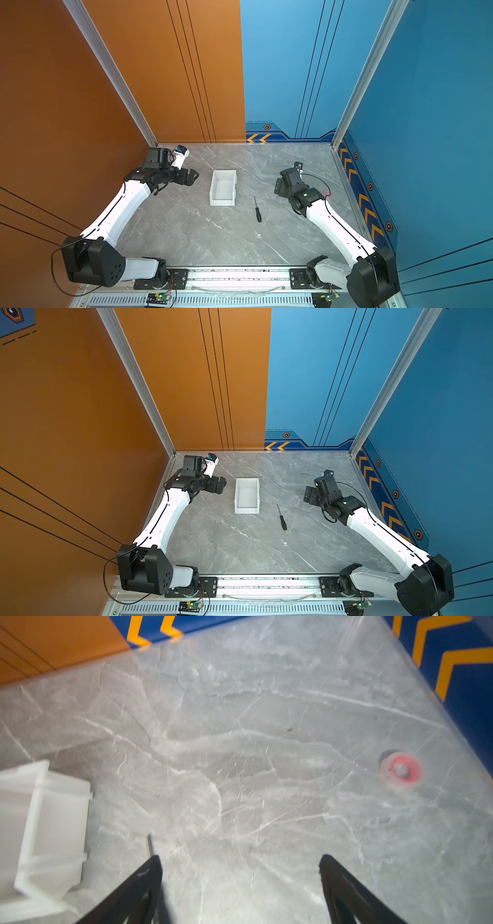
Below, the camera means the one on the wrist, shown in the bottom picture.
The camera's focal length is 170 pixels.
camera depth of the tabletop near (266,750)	289 mm
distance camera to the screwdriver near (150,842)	265 mm
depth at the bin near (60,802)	250 mm
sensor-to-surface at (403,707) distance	282 mm
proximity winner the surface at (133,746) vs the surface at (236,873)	the surface at (236,873)
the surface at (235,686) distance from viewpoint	337 mm
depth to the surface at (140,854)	262 mm
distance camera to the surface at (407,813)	235 mm
